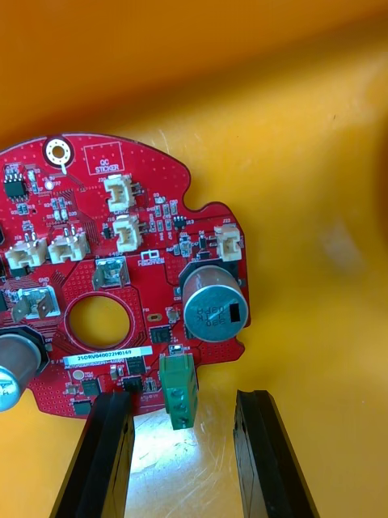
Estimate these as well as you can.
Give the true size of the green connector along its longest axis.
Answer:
0.020 m
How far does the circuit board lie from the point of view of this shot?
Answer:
0.087 m
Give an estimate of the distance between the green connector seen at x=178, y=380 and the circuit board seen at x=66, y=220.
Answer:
0.055 m
